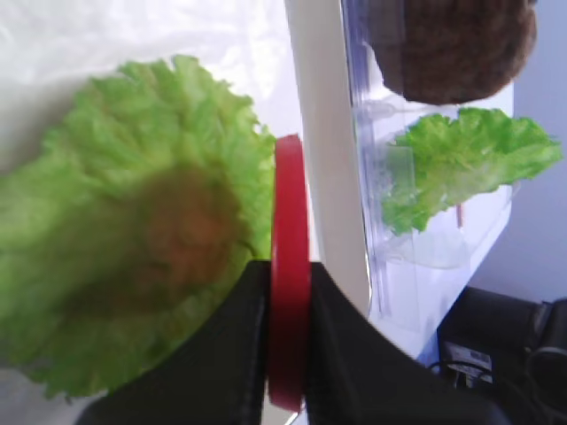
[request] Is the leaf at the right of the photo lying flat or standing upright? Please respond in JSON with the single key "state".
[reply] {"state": "lying flat"}
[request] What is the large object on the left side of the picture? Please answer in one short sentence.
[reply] It is a green, ruffled lettuce leaf.
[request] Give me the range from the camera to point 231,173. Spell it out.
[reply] Seventeen centimetres
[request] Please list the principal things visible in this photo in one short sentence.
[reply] The photo shows green lettuce leaves, a long red object, a round brown item, a pale surface, a clear plastic-like item and some dark equipment with a cable.
